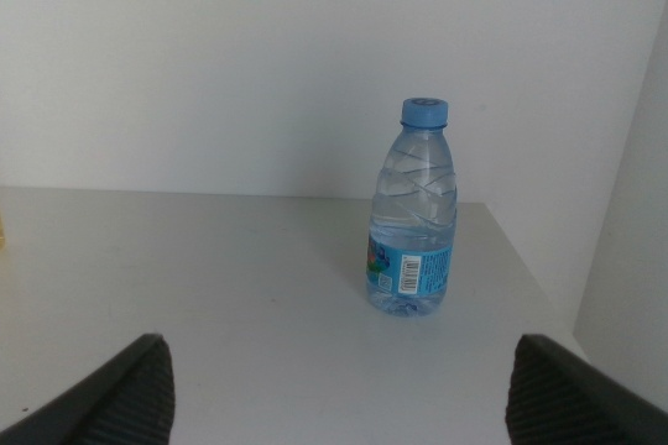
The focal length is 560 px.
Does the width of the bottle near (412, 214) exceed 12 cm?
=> No.
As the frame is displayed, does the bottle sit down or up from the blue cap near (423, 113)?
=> down
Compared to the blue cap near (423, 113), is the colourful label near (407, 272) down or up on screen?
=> down
